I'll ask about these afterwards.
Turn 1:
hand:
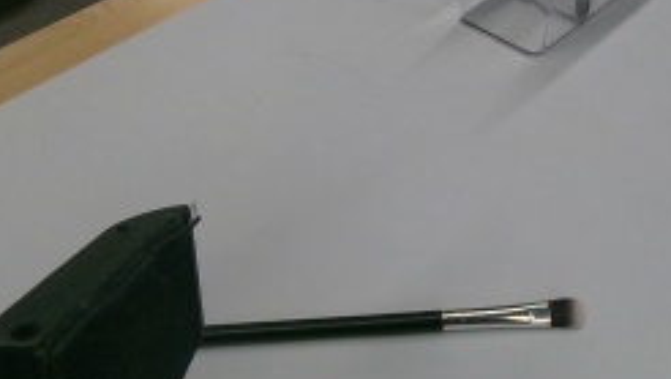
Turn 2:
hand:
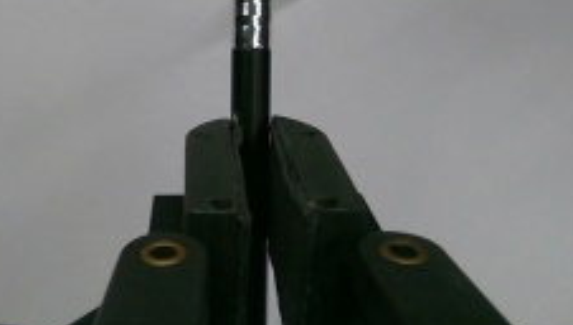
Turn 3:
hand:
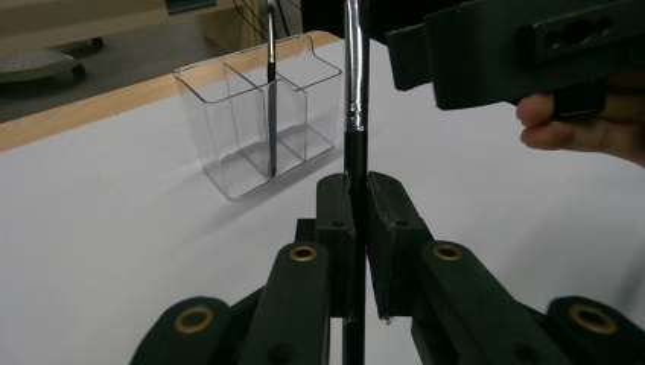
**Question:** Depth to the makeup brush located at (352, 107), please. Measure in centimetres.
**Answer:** 8.7 cm

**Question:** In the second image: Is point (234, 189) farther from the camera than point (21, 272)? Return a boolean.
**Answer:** false

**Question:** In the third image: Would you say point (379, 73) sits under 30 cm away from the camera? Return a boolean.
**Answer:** false

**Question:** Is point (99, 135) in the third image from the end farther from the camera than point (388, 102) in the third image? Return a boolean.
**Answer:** false

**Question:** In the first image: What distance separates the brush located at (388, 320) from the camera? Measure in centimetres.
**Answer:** 22.2 cm

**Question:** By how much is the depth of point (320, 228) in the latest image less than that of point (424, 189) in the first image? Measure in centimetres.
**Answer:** 19.2 cm

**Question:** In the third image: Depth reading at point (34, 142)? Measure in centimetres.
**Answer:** 33.7 cm

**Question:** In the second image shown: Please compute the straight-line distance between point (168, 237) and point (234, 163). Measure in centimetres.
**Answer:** 1.7 cm

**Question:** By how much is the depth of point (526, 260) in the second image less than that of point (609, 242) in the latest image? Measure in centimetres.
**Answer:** 5.2 cm

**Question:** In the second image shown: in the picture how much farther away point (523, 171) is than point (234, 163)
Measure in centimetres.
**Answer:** 16.4 cm

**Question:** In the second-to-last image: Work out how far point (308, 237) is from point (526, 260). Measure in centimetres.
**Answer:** 17.1 cm

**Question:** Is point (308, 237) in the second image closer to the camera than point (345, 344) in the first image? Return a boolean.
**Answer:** true

